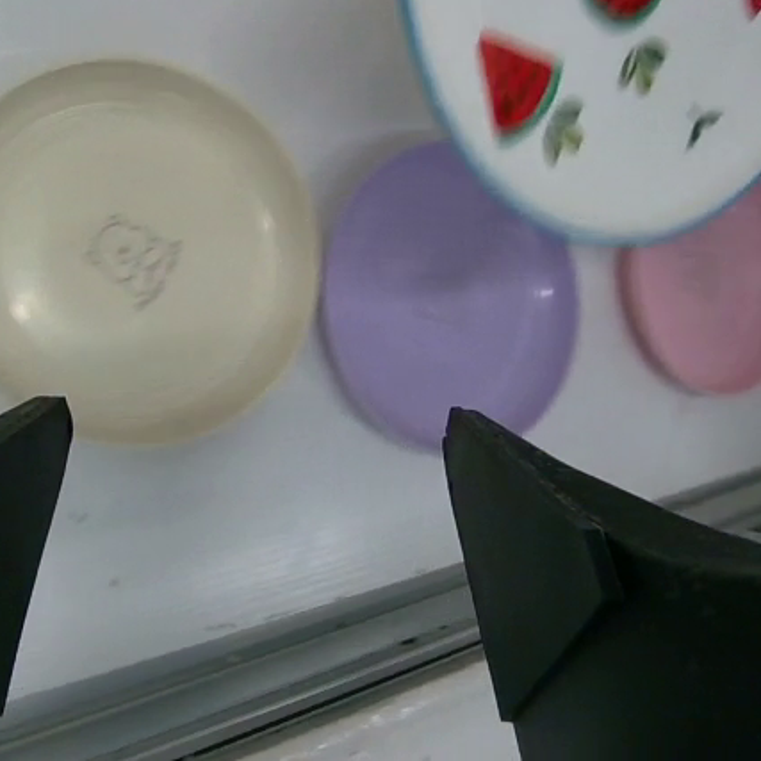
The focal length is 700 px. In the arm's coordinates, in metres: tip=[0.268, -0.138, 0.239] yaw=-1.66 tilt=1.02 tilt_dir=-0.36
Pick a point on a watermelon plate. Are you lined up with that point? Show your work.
Watermelon plate: at (619, 57)
Spot straight below the gripper: (86, 403)
Gap right in the image ≈ 0.155 m
Gap up in the image ≈ 0.128 m
Image right, in the arm's axes = (cos(yaw), sin(yaw)) = (cos(-1.66), sin(-1.66)) = (-0.089, -0.996)
Image up, in the arm's axes = (-sin(yaw), cos(yaw)) = (0.996, -0.089)
Move = gap right * image right + gap up * image up = 0.155 * (-0.089, -0.996) + 0.128 * (0.996, -0.089) = (0.114, -0.166) m
Target = tip + move = (0.268, -0.138) + (0.114, -0.166) = (0.382, -0.304) m
Length of the move = sqrt(0.114^2 + (-0.166)^2) = 0.201 m
Lined up (within 0.02 m)? 0.201 >= 0.02, so no
